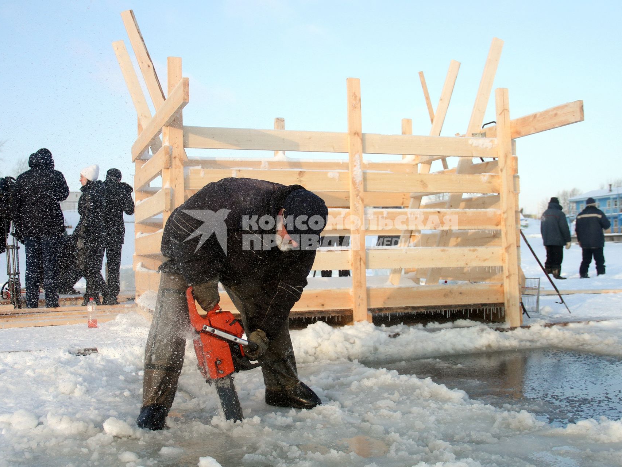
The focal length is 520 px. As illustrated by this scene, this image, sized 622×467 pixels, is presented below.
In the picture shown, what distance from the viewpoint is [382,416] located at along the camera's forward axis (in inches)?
114

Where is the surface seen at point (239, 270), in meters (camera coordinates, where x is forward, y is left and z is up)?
(2.96, 0.41, -0.21)

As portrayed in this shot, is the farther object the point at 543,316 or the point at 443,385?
the point at 543,316

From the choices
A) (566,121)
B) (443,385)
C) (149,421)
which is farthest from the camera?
(566,121)

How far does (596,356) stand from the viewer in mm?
4394

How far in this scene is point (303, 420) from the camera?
288 centimetres

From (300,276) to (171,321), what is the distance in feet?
2.54

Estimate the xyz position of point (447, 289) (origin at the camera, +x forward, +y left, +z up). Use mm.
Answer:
(5454, -1449, -595)

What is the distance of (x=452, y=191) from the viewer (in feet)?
18.1

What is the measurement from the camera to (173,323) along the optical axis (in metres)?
2.91

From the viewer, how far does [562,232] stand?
37.3ft

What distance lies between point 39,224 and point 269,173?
3574 mm

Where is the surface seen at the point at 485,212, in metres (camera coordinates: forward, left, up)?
(5.67, -1.92, 0.23)

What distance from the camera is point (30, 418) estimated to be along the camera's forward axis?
8.52ft

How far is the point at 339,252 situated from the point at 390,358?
120 centimetres

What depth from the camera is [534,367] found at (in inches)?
161

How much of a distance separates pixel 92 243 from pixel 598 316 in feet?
21.3

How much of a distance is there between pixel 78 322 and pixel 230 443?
3.63m

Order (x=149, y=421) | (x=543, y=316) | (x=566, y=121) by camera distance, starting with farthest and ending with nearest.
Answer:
(x=543, y=316) → (x=566, y=121) → (x=149, y=421)

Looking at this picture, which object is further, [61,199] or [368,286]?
[61,199]

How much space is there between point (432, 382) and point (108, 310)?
14.3 ft

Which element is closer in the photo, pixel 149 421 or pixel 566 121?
pixel 149 421

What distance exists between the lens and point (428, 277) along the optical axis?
22.3ft
